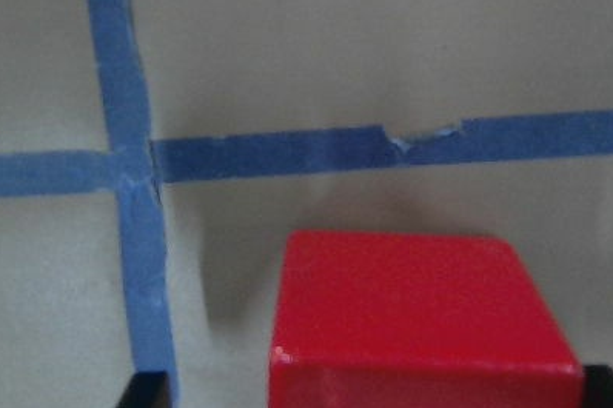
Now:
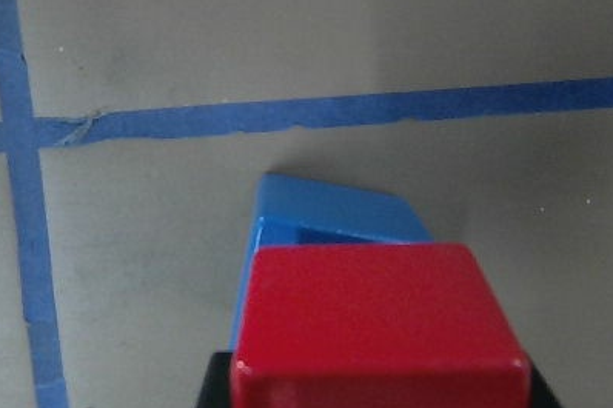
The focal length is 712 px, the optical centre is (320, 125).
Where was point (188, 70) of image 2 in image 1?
out of view
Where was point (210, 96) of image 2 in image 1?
out of view
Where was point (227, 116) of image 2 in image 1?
out of view
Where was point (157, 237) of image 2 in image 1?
out of view
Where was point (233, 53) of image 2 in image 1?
out of view
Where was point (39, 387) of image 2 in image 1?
out of view
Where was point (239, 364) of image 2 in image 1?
moved
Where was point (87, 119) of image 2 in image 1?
out of view
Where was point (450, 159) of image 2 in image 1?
out of view
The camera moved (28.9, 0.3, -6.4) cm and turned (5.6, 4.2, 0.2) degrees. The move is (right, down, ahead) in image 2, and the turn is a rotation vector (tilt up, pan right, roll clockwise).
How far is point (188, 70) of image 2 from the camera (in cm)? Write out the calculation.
Same point in image 1: out of view, so can't triangulate
Depth ≈ 22.4 cm
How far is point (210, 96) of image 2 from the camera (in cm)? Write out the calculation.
Same point in image 1: out of view, so can't triangulate
Depth ≈ 22.5 cm
